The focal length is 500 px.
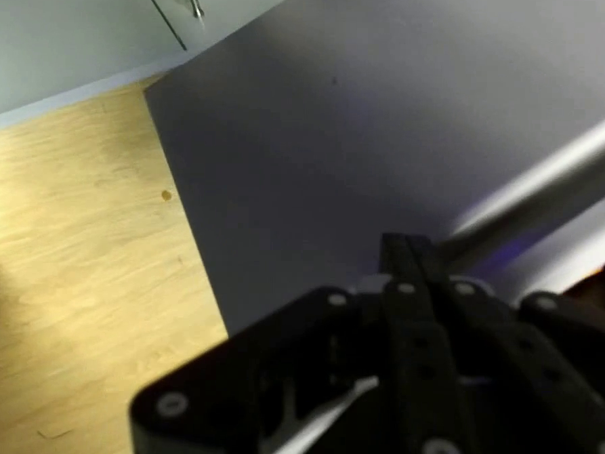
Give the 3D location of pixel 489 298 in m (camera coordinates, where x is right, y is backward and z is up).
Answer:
(0.047, -0.126, -0.018)

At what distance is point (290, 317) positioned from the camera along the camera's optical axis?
11.8 centimetres

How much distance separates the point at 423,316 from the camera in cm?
11.7

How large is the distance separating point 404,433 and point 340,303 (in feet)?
0.16

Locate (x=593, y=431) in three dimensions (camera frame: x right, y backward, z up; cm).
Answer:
(4.3, -7.4, -3.0)

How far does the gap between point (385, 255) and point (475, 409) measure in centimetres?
7.0

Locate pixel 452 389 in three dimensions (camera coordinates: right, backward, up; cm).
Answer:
(2.7, -8.8, -2.9)

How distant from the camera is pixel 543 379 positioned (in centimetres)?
8.9

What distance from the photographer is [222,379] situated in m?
0.10

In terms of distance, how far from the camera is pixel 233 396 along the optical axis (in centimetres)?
9.5

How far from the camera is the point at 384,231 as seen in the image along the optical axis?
0.18m

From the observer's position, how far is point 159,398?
0.09m

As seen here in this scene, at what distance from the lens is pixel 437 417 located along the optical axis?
79 mm

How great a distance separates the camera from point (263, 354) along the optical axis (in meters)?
0.10
